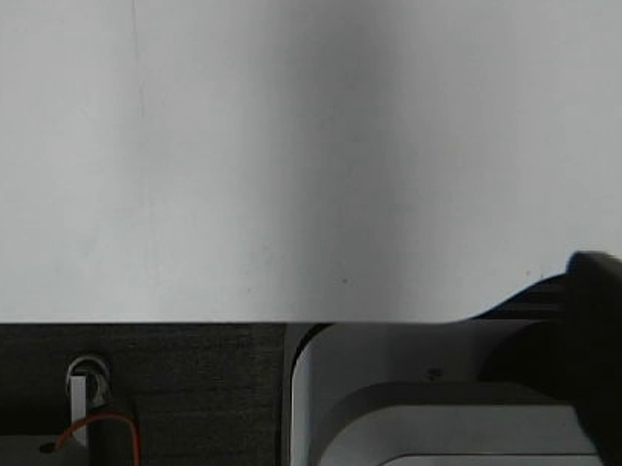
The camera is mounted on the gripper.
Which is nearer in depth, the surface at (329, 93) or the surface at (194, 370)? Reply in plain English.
That's the surface at (329, 93).

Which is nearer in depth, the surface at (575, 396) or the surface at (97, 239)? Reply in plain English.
That's the surface at (575, 396).

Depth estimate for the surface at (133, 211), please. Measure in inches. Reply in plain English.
Somewhere near 12.3 inches.

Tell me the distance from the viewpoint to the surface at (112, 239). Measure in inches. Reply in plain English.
That's 12.4 inches.

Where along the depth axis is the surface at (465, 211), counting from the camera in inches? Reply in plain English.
13.0 inches or so.

